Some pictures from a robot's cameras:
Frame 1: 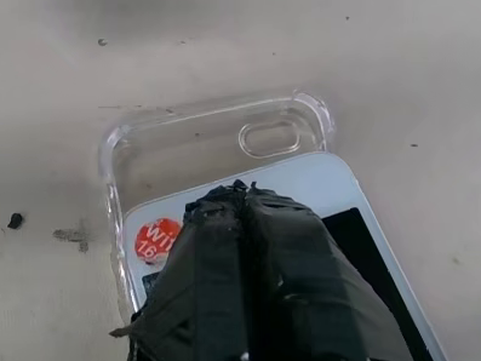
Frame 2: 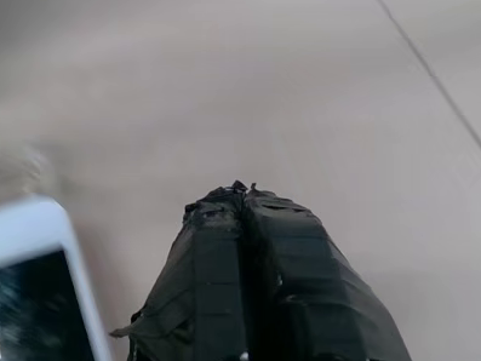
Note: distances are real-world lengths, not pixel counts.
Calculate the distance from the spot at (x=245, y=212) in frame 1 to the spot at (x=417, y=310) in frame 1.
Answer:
The distance is about 4.7 centimetres.
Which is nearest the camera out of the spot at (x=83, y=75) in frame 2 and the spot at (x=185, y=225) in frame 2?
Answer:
I'd say the spot at (x=185, y=225) in frame 2.
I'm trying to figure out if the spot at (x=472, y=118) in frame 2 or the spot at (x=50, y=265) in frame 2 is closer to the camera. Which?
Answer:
Should be the spot at (x=50, y=265) in frame 2.
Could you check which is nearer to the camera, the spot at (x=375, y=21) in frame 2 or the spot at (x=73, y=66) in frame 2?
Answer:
The spot at (x=73, y=66) in frame 2 sits closer.
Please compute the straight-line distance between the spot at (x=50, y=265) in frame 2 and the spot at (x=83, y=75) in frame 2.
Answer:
About 6.3 centimetres apart.
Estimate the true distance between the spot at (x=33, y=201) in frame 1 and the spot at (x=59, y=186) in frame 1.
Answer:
It's about 0.6 centimetres.
